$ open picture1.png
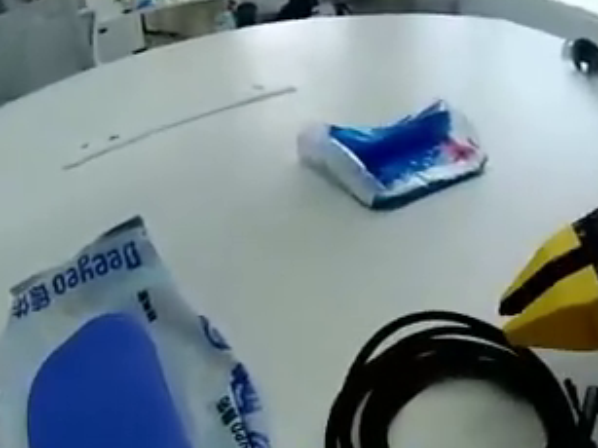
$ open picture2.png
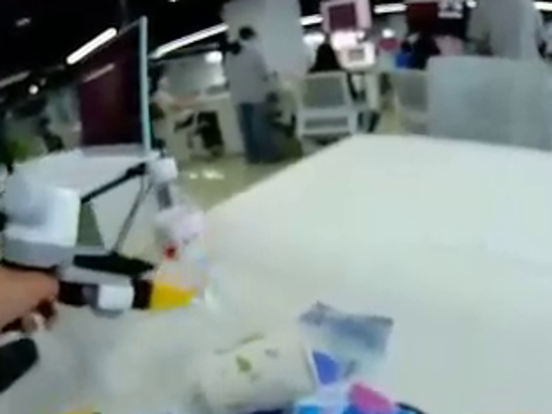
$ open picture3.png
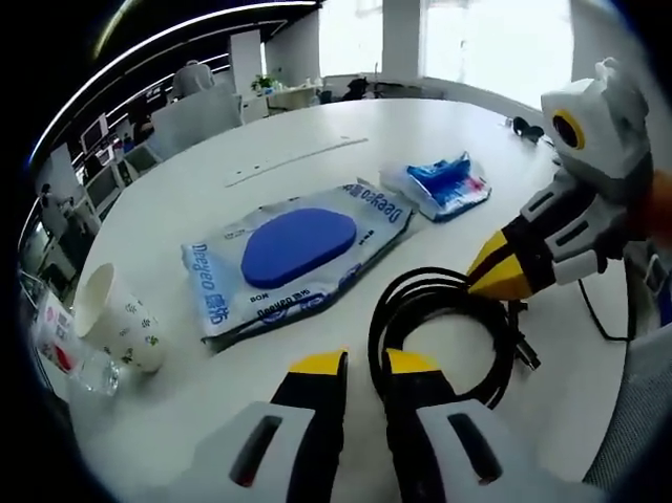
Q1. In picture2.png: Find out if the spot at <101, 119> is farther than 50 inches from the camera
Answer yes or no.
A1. no

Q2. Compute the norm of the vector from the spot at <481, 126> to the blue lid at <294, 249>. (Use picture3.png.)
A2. approximately 32.1 inches

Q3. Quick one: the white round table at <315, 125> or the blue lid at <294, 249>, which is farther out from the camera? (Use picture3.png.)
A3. the white round table

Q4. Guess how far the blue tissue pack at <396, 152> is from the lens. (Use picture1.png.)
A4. approximately 12.4 inches

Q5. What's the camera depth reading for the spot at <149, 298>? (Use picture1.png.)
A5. approximately 8.1 inches

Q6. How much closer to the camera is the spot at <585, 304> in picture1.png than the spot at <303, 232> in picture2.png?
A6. 18.1 inches

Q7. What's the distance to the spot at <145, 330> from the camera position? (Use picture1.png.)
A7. approximately 7.5 inches

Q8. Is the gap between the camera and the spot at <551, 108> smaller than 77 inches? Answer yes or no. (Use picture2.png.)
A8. yes

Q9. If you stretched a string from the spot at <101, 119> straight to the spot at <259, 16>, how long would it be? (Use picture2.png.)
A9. approximately 194.8 inches

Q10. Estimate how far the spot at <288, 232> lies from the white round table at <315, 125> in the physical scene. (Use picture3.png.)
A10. approximately 18.3 inches

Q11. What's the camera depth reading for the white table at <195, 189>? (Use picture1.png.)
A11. approximately 12.4 inches

